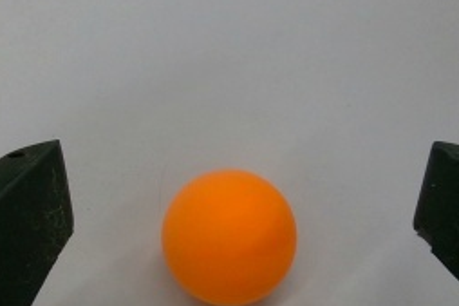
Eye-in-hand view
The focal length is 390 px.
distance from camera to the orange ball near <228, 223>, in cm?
10cm
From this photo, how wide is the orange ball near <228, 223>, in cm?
4cm
